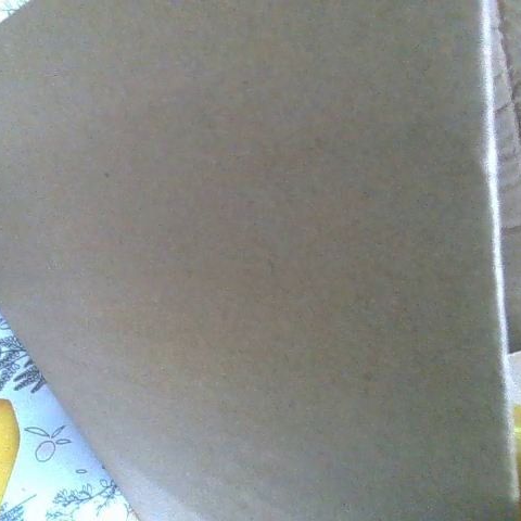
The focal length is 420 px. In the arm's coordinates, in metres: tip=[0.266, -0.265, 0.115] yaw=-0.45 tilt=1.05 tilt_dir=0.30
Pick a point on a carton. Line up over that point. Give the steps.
Carton: at (338, 382)
Where the gripper would land: (213, 415)
Error right in the picture ~ -0.011 m (measured parallel to the ground, though from here the point appears right of the landing spot)
Error up in the picture ~ 0.010 m
Picture right, in the arm's axes = (cos(yaw), sin(yaw)) = (cos(-0.45), sin(-0.45)) = (0.900, -0.435)
Picture up, in the arm's axes = (-sin(yaw), cos(yaw)) = (0.435, 0.900)
Move = error right * picture right + error up * picture up = -0.011 * (0.900, -0.435) + 0.010 * (0.435, 0.900) = (-0.006, 0.014) m
New position = tip + move = (0.266, -0.265) + (-0.006, 0.014) = (0.260, -0.251) m
Distance to move = sqrt((-0.006)**2 + 0.014**2) = 0.015 m
Already lined up (within 0.02 m)? 0.015 < 0.02, so yes
